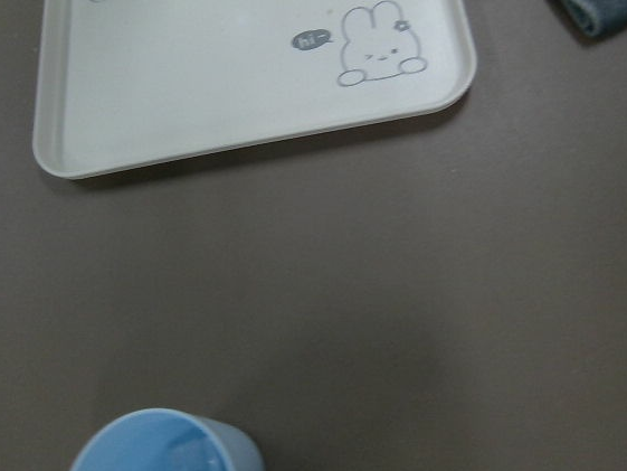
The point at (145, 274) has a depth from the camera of 0.33m.
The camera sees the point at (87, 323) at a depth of 0.33m.
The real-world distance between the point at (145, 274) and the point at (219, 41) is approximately 0.18m.
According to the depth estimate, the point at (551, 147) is 0.31m from the camera.
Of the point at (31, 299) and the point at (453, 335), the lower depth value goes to the point at (453, 335).
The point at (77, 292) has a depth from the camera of 0.34m.
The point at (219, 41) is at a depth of 0.38m.
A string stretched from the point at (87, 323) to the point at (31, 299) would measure 0.05m.
